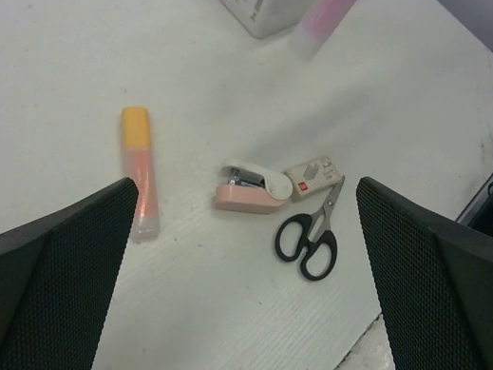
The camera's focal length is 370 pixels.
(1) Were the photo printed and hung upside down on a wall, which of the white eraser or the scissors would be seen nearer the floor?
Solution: The white eraser
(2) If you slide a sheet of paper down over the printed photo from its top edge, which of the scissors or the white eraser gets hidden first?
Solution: The white eraser
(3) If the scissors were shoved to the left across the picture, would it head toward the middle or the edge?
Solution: The middle
